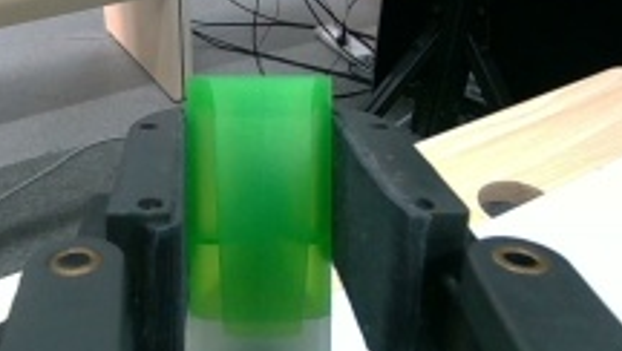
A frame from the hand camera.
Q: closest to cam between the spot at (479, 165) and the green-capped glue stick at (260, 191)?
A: the green-capped glue stick at (260, 191)
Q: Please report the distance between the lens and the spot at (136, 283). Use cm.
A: The camera is 7.3 centimeters from the spot at (136, 283).
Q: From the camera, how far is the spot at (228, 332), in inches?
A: The depth is 3.7 inches.
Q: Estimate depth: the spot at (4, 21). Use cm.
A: The depth is 132.5 centimeters.
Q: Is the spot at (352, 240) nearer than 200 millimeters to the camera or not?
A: yes
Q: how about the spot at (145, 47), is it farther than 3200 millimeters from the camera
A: no
